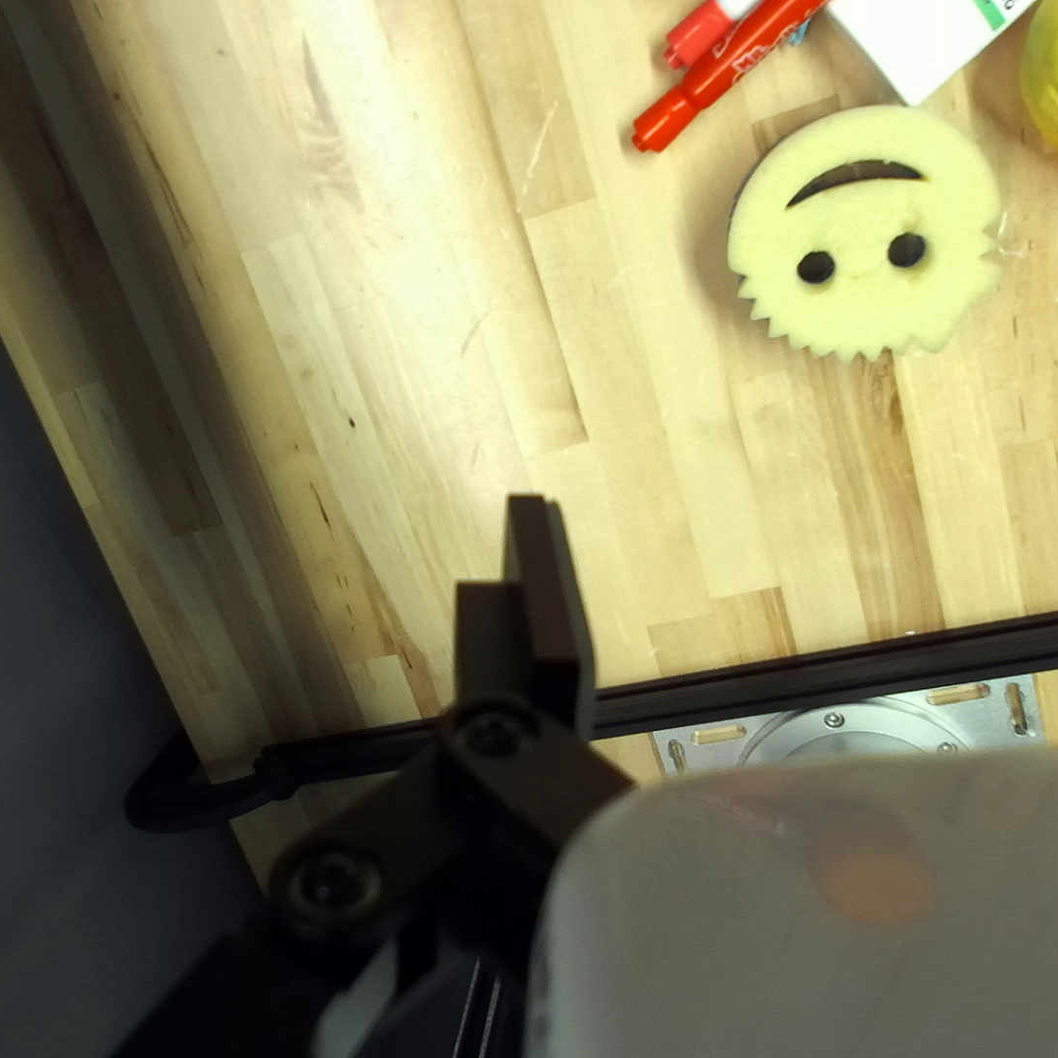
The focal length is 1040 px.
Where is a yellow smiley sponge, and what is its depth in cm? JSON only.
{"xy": [868, 207], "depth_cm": 41.7}
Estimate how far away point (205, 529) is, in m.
0.595
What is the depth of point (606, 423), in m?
0.513
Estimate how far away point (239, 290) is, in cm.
53.3
